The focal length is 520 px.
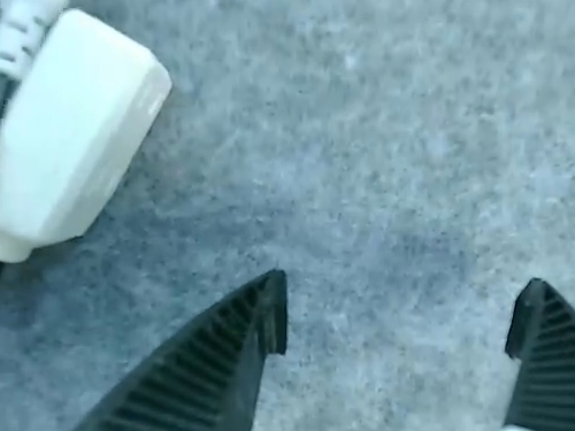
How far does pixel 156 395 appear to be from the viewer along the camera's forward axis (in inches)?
3.48

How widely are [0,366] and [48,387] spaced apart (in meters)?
0.013

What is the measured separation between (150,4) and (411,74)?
69 millimetres

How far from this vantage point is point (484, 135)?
130 millimetres

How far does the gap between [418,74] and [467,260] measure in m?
0.050

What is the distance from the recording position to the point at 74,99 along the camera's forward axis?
0.107 m

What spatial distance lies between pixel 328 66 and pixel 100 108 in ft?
0.185

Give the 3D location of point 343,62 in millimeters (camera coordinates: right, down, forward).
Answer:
(14, -39, 131)

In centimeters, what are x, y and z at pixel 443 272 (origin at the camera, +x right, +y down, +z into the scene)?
(4.0, 1.5, 13.1)

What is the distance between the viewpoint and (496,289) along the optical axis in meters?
0.130

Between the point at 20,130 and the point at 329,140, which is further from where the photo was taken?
the point at 329,140

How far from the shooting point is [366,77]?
0.131m

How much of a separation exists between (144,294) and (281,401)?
0.143 ft

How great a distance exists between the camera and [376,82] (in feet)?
0.430

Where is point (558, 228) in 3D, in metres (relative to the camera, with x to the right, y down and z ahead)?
(0.069, 0.003, 0.129)

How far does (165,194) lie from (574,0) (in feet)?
0.385

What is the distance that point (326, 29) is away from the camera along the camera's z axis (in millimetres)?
132

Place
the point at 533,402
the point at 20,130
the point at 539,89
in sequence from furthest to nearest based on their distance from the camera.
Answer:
1. the point at 539,89
2. the point at 20,130
3. the point at 533,402

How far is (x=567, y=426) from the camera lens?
0.257ft

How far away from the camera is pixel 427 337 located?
13.1 cm

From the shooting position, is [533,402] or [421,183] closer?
[533,402]

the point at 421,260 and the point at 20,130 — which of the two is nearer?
the point at 20,130

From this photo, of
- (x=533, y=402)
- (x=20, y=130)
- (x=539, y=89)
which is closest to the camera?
(x=533, y=402)
